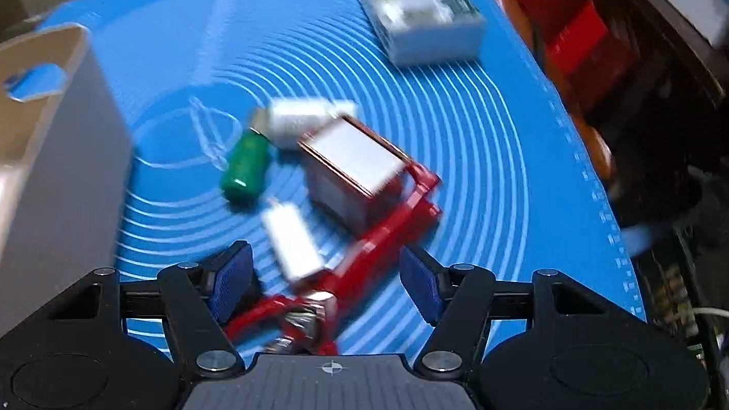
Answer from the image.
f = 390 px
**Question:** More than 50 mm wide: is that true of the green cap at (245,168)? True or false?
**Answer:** False.

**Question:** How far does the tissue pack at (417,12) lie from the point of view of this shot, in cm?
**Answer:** 31.1

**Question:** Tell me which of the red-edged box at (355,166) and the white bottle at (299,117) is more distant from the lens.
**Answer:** white bottle

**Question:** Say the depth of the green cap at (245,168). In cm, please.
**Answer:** 26.2

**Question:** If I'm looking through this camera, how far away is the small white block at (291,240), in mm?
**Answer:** 213

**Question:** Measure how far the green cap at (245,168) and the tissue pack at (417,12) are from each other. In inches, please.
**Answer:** 7.7

